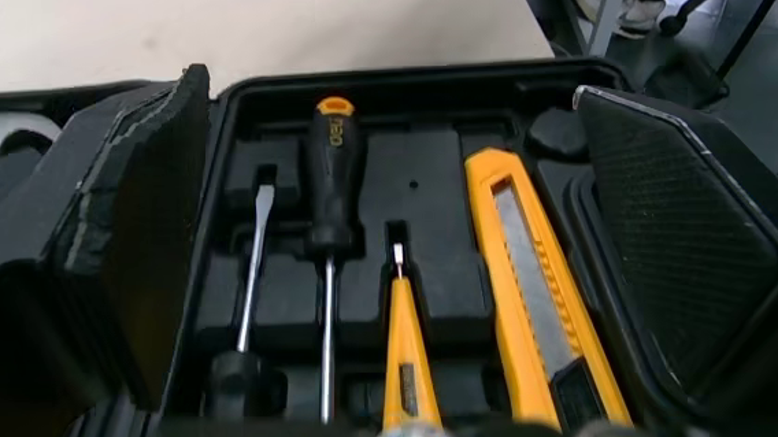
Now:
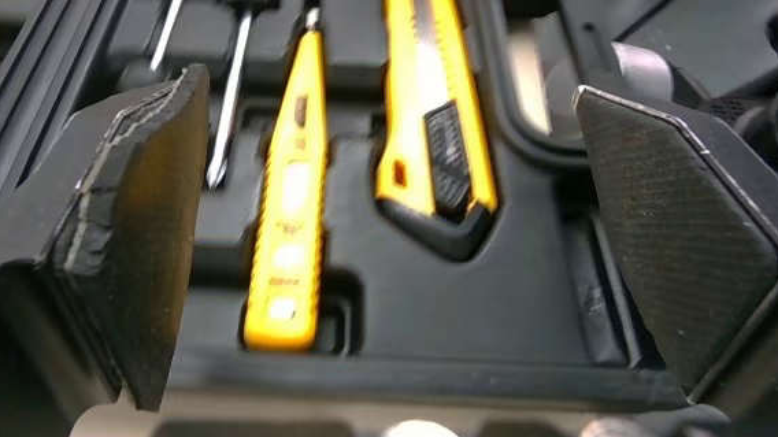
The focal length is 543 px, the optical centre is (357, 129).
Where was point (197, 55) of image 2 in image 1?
[285, 321]
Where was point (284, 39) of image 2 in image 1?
[375, 291]
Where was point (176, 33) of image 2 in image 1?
[259, 297]
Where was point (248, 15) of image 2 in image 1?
[331, 264]
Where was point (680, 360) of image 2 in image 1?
on the gripper
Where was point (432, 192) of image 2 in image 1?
out of view
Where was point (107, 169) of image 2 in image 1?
on the gripper
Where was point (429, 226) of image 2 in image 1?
out of view
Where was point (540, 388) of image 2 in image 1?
out of view
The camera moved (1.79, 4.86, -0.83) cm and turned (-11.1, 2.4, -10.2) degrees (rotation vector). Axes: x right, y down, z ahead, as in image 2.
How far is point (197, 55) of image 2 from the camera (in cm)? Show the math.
In image 1: (285, 321)
Lens distortion: small
Corrected for the turn = (285, 321) rotated by (11.1, -2.4, 10.2) degrees = (243, 194)
Shift in y = 194 - 55 = 139 px
Pixels from centre = 194 - 129 = 65 px
Depth = (focal length * move down - pixels from centre * move ahead) / shift = (543 * 4.86 - 65 * (-0.83)) / 139 = (2638.98 - (-53.95)) / 139 = 2692.93 / 139 = 19.4 cm
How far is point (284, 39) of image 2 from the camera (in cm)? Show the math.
In image 1: (375, 291)
Lens distortion: small
Corrected for the turn = (375, 291) rotated by (11.1, -2.4, 10.2) degrees = (333, 181)
Shift in y = 181 - 39 = 142 px
Pixels from centre = 181 - 129 = 52 px
Depth = (focal length * move down - pixels from centre * move ahead) / shift = (543 * 4.86 - 52 * (-0.83)) / 142 = (2638.98 - (-43.16)) / 142 = 2682.14 / 142 = 18.9 cm
